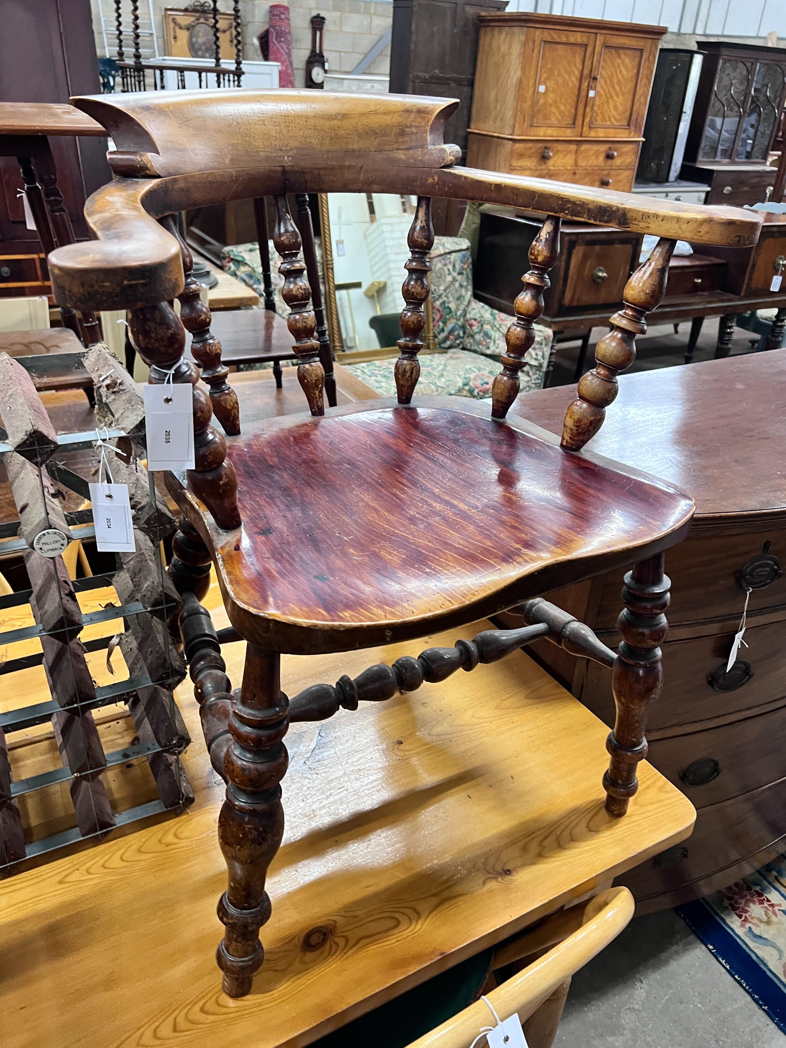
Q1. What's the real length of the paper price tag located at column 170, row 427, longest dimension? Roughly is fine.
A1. 3 inches

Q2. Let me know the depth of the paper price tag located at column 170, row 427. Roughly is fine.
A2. 39 inches

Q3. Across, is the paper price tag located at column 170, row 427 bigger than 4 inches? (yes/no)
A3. No

